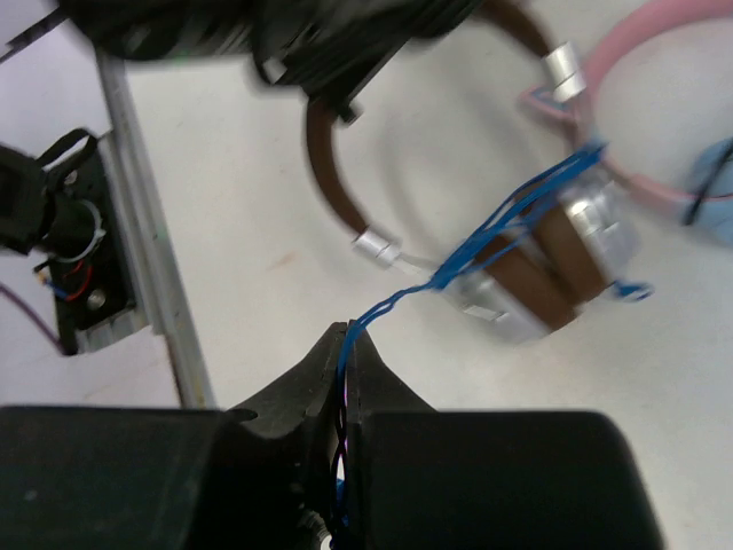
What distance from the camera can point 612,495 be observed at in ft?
0.100

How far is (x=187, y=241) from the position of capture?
439 millimetres

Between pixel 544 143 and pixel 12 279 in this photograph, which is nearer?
pixel 544 143

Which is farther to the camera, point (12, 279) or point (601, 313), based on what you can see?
point (12, 279)

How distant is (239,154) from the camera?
442 mm

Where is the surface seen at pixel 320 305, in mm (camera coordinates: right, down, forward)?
(-40, 20, 387)

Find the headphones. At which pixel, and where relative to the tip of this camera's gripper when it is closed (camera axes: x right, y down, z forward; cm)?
(600,53), offset (18.2, -18.8, 18.4)

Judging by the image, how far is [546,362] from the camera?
327 mm

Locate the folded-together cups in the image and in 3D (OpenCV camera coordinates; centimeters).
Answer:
[550, 275], at (10.4, -0.3, 25.4)

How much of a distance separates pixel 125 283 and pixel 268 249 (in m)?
0.155

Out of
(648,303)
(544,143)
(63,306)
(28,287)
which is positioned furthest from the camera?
(28,287)

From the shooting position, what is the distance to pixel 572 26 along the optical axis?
14.60 inches

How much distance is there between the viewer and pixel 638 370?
1.017 feet

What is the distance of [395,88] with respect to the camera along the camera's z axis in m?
0.407

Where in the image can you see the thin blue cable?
[504,218]

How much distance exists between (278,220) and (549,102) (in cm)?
24.6

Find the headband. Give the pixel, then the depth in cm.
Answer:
[338, 183], 27.7 cm

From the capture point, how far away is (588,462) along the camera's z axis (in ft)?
0.103

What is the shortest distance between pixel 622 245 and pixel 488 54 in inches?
9.11

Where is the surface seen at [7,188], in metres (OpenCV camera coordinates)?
(-0.286, -0.074, 0.353)

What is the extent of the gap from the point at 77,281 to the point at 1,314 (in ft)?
0.405
